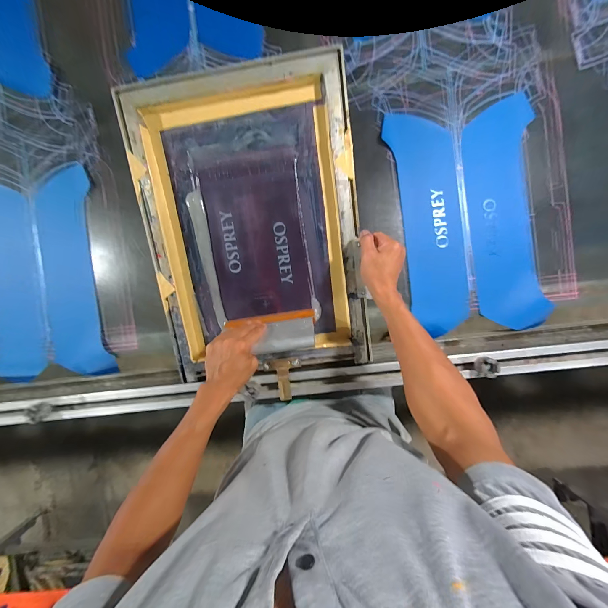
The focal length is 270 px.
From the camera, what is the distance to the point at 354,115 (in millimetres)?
595

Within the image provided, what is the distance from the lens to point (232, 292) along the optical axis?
597 mm

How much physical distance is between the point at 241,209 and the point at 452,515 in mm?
555

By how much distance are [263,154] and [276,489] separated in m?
0.555

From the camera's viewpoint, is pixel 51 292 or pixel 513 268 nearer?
pixel 513 268

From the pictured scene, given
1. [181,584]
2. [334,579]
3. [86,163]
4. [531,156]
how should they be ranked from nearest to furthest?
[334,579]
[181,584]
[531,156]
[86,163]

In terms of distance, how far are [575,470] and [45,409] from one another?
1.984 metres

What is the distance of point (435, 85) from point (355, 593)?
2.643ft

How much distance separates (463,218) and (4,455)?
6.964 feet

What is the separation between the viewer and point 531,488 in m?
0.250

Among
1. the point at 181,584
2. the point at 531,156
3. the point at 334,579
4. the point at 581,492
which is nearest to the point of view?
the point at 334,579

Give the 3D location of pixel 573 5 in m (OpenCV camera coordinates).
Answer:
(0.542, -0.601, 0.549)

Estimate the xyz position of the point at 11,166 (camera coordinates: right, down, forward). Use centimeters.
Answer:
(-69.0, -32.5, 64.4)

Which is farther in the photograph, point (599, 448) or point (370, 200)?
point (599, 448)

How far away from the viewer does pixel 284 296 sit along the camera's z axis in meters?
0.597

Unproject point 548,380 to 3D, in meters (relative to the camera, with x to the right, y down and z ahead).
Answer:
(1.177, 0.367, 1.314)

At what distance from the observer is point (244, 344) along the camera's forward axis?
0.464m

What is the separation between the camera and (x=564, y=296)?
22.77 inches

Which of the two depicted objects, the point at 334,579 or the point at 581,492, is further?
the point at 581,492

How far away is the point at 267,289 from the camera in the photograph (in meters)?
0.594

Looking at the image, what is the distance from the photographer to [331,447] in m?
0.346

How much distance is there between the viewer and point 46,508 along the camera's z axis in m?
1.330

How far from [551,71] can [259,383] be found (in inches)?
35.21
